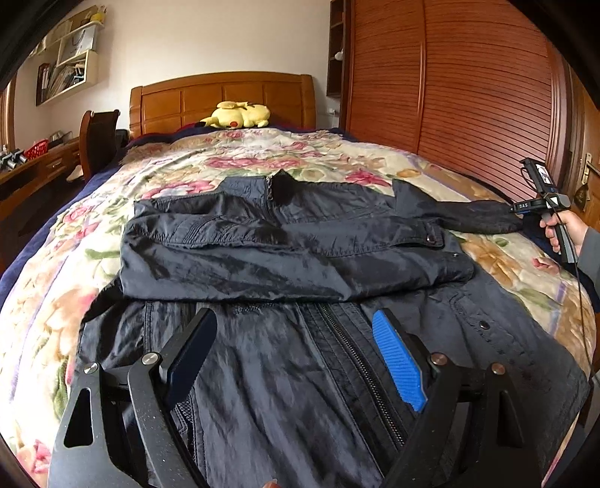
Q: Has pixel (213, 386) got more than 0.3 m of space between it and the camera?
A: no
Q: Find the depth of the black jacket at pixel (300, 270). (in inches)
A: 10.0 in
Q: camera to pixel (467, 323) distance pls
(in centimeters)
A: 18.6 cm
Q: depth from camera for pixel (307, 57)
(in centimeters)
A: 137.4 cm
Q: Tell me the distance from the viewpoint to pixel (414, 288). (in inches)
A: 9.4 in
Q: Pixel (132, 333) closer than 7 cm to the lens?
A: no
